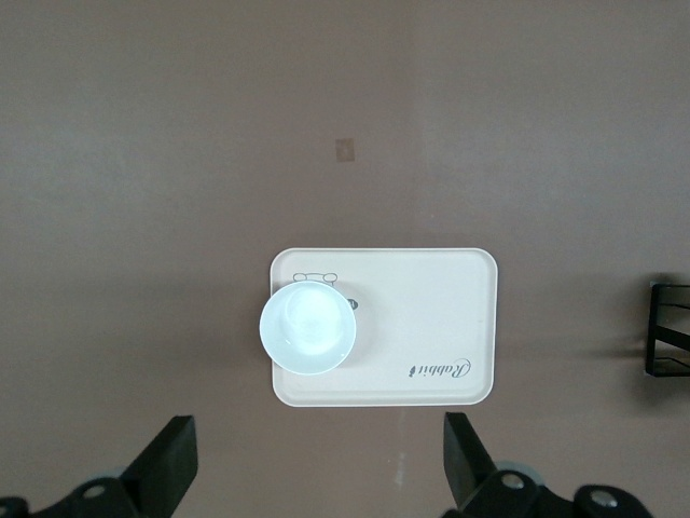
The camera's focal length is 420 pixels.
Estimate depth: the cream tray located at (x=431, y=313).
57.6 centimetres
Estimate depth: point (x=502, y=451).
60.0 centimetres
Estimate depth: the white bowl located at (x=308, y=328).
55.7 centimetres
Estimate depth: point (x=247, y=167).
55.1 centimetres
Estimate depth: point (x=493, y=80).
54.5 centimetres
